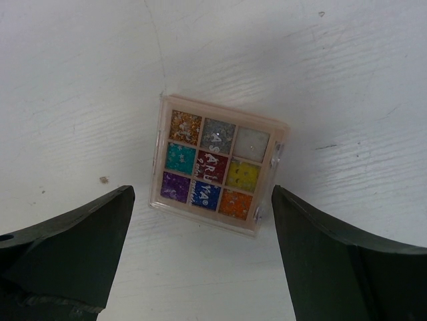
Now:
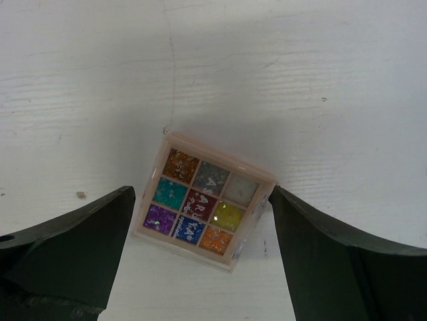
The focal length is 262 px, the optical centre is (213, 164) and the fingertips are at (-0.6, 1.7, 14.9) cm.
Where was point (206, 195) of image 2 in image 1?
[215, 154]
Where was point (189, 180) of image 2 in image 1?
[196, 141]
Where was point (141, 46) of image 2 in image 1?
[120, 17]
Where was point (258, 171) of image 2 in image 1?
[265, 120]
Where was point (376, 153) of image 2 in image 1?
[406, 61]
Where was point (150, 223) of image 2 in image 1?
[166, 192]
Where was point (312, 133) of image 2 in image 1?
[317, 58]
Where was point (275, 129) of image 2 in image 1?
[273, 65]
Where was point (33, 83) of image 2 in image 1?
[42, 82]
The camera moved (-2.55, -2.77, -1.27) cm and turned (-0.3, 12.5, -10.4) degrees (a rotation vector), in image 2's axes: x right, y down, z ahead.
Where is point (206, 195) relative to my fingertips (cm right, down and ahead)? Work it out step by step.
In image 1: (215, 154)
Lens distortion: small
With the camera's turn undone = (215, 154) rotated by (0.3, -12.5, 10.4) degrees = (159, 148)
Parallax in x = 159 - 206 = -47 px
Pixels from centre = 159 - 213 = -54 px
Depth = (focal length * move right - pixels from centre * move ahead) / parallax = (262 * (-2.55) - (-54) * (-1.27)) / (-47) = (-668.1 - 68.58) / (-47) = -736.68 / (-47) = 15.7 cm
Right of the camera = (x - centre x) * depth / focal length = (206 - 213) * 15.7 / 262 = -0.4 cm
Down from the camera = (y - centre y) * depth / focal length = (195 - 164) * 15.7 / 262 = 1.9 cm
Offset = (right, down, depth) - fingertips = (-0.4, 1.9, 15.7) - (-0.6, 1.7, 14.9) = (0.2, 0.2, 0.8) cm
Between the fingers? yes
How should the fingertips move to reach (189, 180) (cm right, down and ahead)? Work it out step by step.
In image 1: (196, 141)
Lens distortion: small
With the camera's turn undone = (196, 141) rotated by (0.3, -12.5, 10.4) degrees = (142, 131)
Parallax in y = 131 - 180 = -49 px
Pixels from centre = 131 - 164 = -33 px
Depth = (focal length * move down - pixels from centre * move ahead) / parallax = (262 * (-2.77) - (-33) * (-1.27)) / (-49) = (-725.74 - 41.91) / (-49) = -767.65 / (-49) = 15.7 cm
Right of the camera = (x - centre x) * depth / focal length = (189 - 213) * 15.7 / 262 = -1.4 cm
Down from the camera = (y - centre y) * depth / focal length = (180 - 164) * 15.7 / 262 = 1.0 cm
Offset = (right, down, depth) - fingertips = (-1.4, 1.0, 15.7) - (-0.6, 1.7, 14.9) = (-0.8, -0.7, 0.8) cm
Between the fingers? maybe
